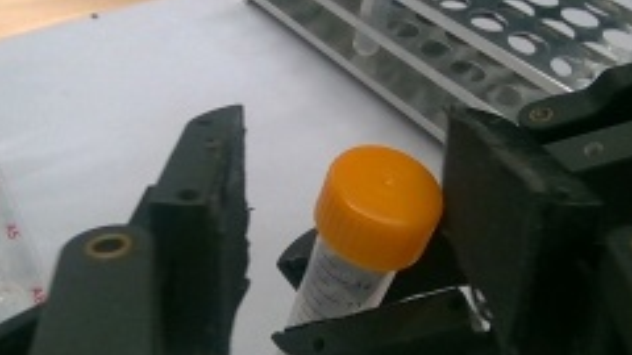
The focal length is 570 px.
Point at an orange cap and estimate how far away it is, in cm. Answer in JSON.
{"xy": [377, 209], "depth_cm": 9.4}
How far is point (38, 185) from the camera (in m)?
0.270
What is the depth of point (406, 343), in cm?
10.1
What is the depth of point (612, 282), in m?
0.062
